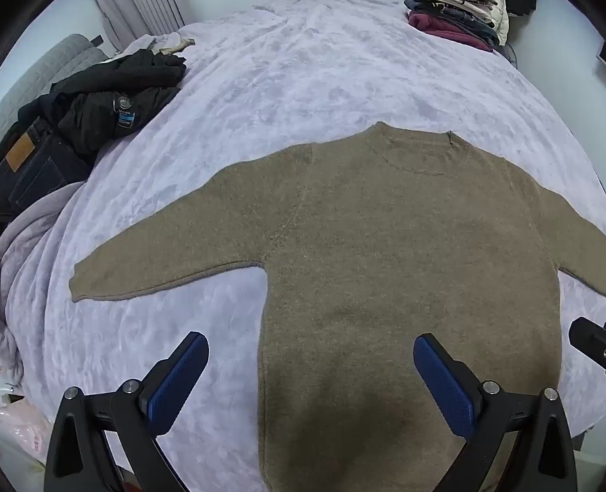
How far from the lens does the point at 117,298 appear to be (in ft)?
0.921

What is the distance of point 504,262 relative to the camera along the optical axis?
8.91 inches

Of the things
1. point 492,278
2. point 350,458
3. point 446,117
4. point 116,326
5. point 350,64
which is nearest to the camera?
point 350,458

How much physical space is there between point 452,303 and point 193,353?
242 mm

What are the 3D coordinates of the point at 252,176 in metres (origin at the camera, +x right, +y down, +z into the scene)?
(-0.068, -0.093, 0.317)

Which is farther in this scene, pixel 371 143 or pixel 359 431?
pixel 371 143

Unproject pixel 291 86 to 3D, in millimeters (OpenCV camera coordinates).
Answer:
(-23, -300, 393)

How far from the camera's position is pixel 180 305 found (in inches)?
10.51

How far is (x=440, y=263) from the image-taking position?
9.47 inches

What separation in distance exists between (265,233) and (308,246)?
5.4 centimetres

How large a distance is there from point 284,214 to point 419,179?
0.588 ft

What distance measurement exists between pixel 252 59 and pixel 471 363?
707mm

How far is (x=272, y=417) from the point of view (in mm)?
201

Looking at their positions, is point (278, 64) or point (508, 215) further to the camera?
point (278, 64)

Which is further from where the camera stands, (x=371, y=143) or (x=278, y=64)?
(x=278, y=64)

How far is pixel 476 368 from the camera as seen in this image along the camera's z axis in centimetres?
18.4

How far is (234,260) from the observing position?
277 millimetres

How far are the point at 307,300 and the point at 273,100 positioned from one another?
1.137ft

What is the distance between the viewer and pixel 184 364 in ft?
0.274

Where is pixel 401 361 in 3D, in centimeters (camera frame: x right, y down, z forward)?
(9.4, 11.0, 20.4)

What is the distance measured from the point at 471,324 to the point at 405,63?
1.701 feet

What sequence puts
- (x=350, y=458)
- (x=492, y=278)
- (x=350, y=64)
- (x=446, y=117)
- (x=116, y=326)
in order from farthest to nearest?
(x=350, y=64), (x=446, y=117), (x=116, y=326), (x=492, y=278), (x=350, y=458)

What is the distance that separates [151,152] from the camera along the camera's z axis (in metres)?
0.387
